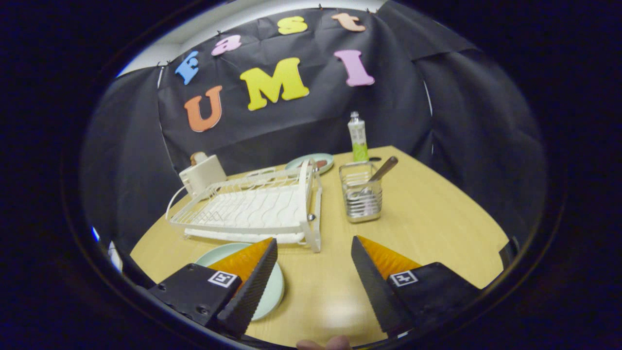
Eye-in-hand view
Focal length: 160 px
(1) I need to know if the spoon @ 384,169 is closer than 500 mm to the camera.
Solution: yes
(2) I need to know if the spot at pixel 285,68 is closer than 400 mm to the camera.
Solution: no
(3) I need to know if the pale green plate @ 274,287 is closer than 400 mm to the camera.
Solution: yes
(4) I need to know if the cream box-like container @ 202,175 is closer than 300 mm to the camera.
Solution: no
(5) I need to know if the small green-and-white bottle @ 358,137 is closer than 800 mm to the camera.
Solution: yes
